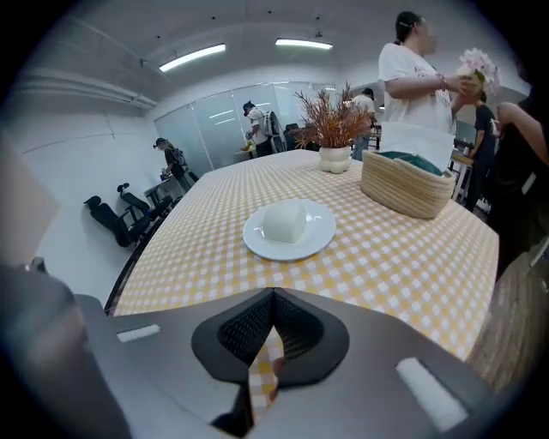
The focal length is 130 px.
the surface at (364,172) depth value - 250 mm
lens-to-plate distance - 177 mm
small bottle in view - no
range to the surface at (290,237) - 188 mm
